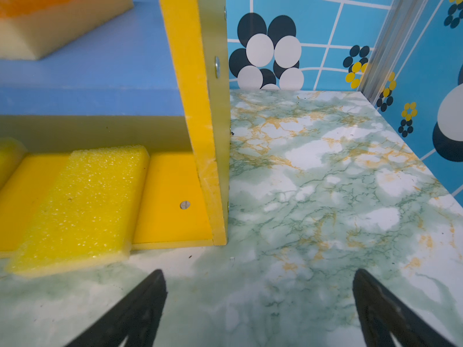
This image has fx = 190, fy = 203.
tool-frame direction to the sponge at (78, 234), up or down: down
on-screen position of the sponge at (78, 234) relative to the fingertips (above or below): above
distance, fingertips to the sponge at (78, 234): 14.7 centimeters
